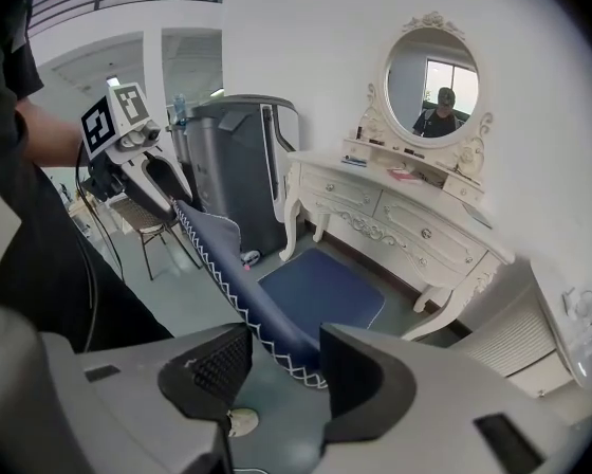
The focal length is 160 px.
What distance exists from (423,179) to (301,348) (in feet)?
2.919

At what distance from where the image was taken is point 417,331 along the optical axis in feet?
1.956

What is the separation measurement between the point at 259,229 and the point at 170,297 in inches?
31.47

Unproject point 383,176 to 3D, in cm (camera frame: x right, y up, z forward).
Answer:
(33.0, 23.1, 55.6)

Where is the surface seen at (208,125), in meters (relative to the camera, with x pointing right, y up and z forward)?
(-0.394, 0.531, 0.607)

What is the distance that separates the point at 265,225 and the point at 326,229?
562 mm

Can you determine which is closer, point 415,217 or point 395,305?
point 415,217

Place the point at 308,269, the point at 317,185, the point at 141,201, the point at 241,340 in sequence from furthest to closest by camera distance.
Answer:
the point at 317,185 → the point at 308,269 → the point at 141,201 → the point at 241,340

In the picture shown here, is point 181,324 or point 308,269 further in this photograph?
point 181,324

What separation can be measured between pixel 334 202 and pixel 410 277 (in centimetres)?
81.0

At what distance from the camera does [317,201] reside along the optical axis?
75.3 cm

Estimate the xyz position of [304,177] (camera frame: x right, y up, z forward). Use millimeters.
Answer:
(45, 285, 744)

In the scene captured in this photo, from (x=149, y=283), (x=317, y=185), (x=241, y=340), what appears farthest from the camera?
(x=149, y=283)

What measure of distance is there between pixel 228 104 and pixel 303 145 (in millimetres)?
648

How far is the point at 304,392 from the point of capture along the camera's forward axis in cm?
57.0

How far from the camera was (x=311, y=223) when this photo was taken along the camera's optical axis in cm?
144.3

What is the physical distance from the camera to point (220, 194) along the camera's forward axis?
2.627 feet

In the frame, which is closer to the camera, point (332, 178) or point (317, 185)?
point (332, 178)

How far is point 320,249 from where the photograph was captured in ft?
4.500

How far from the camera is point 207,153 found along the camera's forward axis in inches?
27.07

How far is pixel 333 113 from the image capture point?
0.871 metres

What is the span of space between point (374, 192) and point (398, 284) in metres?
0.838

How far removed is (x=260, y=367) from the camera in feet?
2.099
